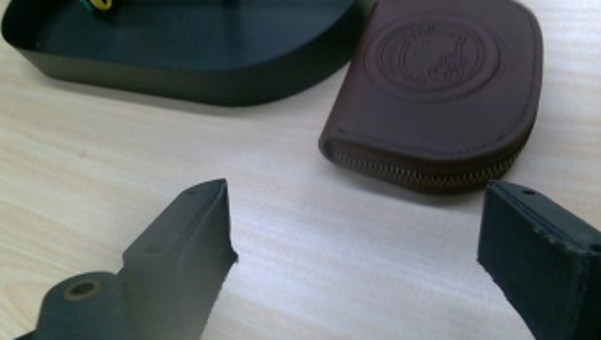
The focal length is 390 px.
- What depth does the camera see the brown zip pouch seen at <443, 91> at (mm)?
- ~162 mm
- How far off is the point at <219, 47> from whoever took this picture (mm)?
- ~262 mm
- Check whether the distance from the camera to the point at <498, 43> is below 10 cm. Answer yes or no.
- no
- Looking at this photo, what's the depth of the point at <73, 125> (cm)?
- ~26.2 cm
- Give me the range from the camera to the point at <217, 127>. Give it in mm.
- ~225 mm
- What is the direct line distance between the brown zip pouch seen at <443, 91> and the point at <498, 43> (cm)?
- ~3.7 cm
